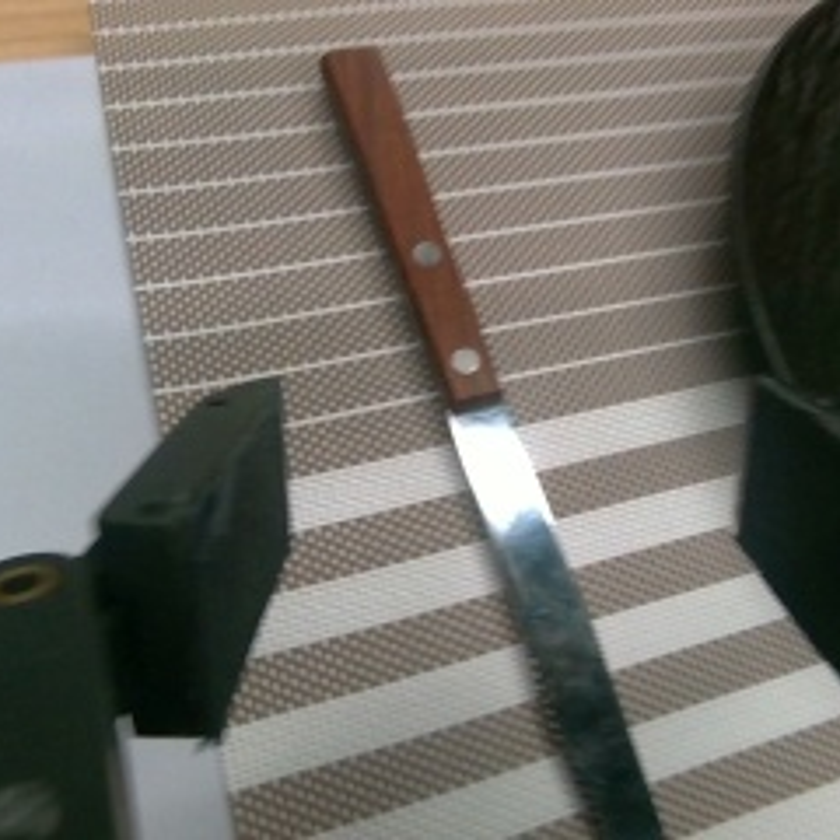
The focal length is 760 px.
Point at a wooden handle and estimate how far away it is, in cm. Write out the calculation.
Pixel: (369, 106)
Opposite edges: (388, 236), (440, 217)
Size in the image = √((440 - 388)² + (236 - 217)²) = 55 px
Actual size ≈ 1.3 cm
Distance from the camera = focal length · actual size / size in the image = 760 · 1.3 / 55 = 18.0 cm
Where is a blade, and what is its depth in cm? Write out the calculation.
Pixel: (547, 607)
Opposite edges: (523, 635), (586, 614)
Size in the image = √((586 - 523)² + (635 - 614)²) = 66 px
Actual size ≈ 1.4 cm
Distance from the camera = focal length · actual size / size in the image = 760 · 1.4 / 66 = 16.1 cm
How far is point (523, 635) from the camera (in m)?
0.159
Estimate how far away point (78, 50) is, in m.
0.196
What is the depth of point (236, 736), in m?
0.145
